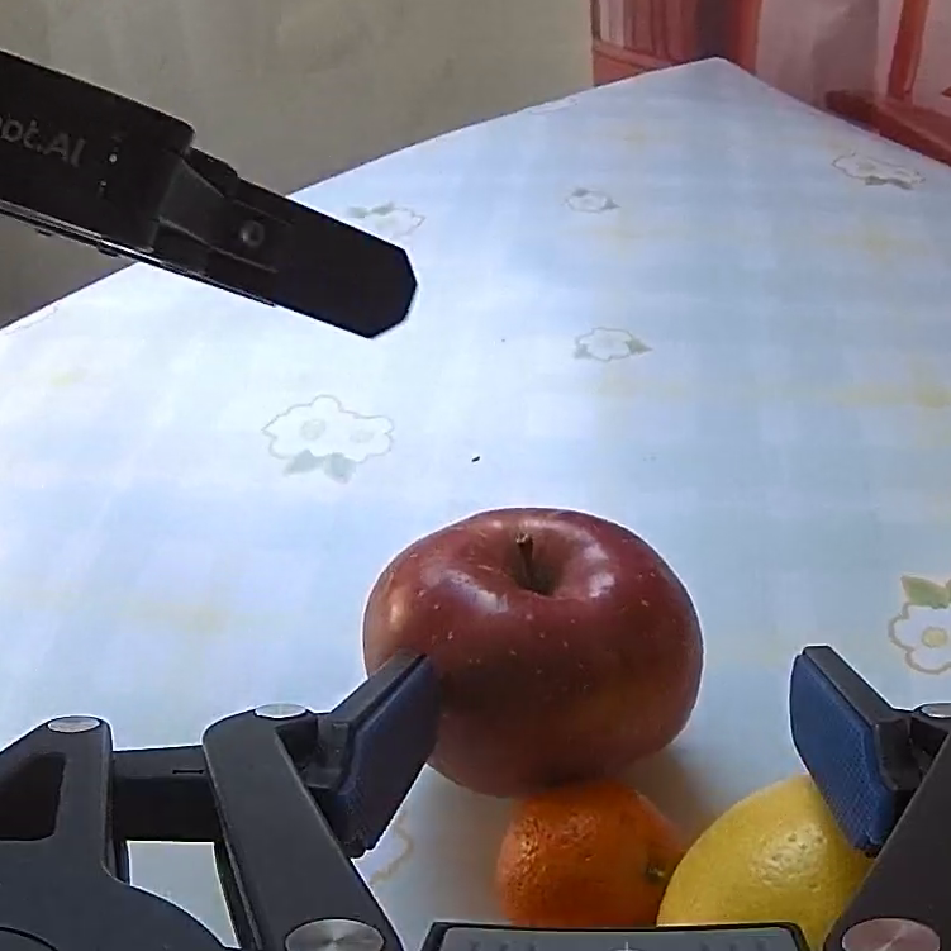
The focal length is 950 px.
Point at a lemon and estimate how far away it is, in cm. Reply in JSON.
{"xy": [774, 859], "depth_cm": 14.2}
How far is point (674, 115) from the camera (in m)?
0.508
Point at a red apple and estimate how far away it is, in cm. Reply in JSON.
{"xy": [556, 624], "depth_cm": 17.2}
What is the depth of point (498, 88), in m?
1.006
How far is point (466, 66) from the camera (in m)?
0.983
